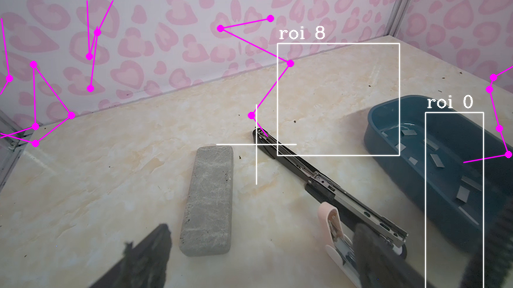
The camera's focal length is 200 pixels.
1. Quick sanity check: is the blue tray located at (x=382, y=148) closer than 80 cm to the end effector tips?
Yes
